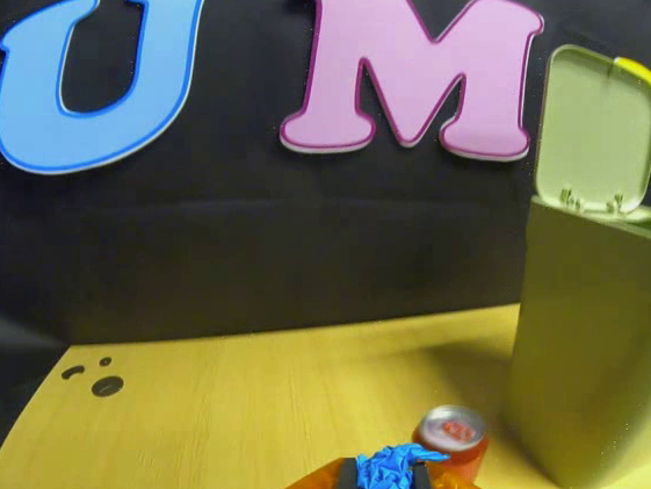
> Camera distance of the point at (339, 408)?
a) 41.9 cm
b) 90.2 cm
a
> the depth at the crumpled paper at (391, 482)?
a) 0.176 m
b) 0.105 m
b
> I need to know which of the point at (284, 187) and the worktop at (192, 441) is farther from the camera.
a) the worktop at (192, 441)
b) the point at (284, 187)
b
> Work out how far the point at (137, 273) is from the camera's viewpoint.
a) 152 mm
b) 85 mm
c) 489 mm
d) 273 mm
c
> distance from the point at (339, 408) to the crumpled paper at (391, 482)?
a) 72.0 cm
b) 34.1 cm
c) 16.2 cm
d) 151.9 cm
b
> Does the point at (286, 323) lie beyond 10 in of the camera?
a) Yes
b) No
a
